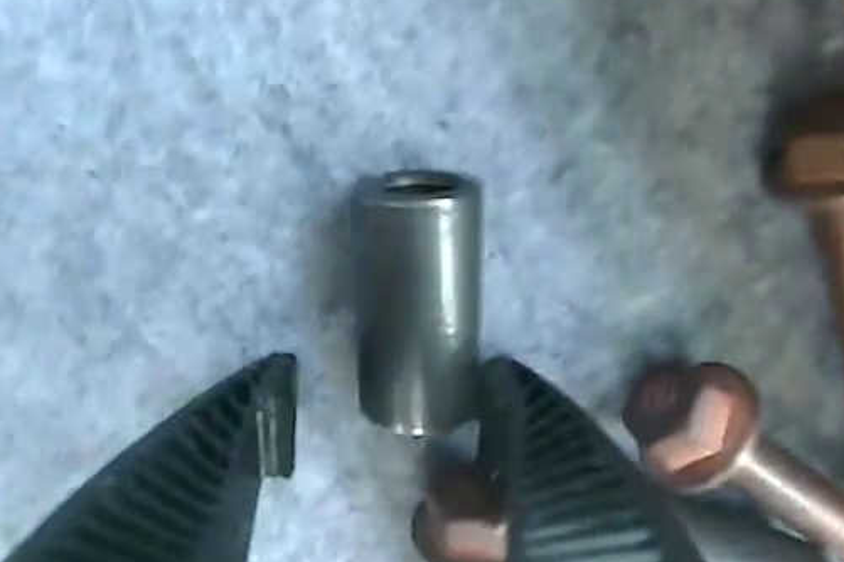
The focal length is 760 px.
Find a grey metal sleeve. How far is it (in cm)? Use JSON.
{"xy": [416, 295], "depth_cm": 9.9}
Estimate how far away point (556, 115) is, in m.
0.107
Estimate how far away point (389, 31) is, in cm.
10.2
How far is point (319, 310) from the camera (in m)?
0.115
